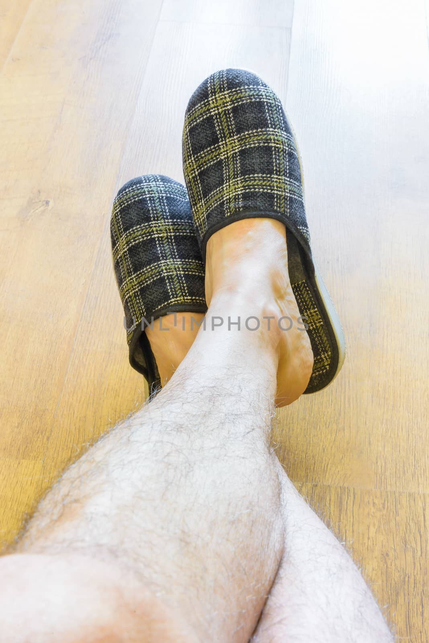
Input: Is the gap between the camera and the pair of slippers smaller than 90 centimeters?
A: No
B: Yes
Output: B
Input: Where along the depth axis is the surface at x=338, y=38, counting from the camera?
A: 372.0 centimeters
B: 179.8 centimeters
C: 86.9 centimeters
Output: C
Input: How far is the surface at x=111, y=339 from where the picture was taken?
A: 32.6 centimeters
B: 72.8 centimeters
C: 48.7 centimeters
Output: B
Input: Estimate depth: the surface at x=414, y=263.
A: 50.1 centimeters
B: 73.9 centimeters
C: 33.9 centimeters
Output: B
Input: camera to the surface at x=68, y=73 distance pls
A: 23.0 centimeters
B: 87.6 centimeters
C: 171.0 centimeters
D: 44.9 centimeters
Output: B
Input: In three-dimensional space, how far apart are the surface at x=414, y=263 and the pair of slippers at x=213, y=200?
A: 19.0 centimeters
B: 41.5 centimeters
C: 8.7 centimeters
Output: A
